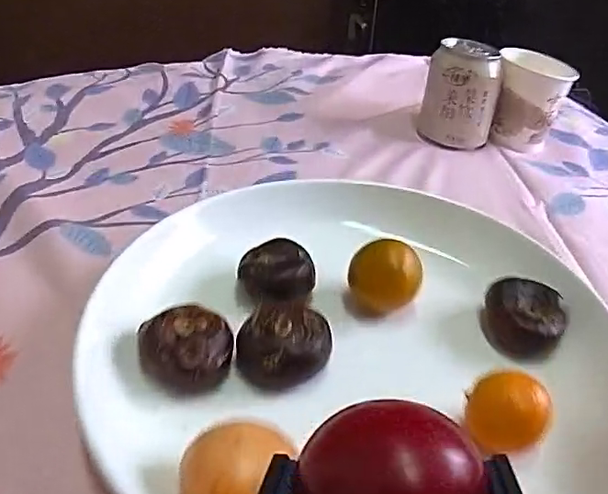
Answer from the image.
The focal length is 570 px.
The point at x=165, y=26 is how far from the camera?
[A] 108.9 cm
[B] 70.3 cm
[A] 108.9 cm
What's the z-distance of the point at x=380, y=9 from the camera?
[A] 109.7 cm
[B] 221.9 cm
[A] 109.7 cm
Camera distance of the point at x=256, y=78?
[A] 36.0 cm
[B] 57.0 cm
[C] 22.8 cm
[B] 57.0 cm
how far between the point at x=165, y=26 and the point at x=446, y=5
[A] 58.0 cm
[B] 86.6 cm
[A] 58.0 cm
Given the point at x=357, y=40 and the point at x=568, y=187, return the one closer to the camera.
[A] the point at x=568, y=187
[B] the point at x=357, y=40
[A] the point at x=568, y=187
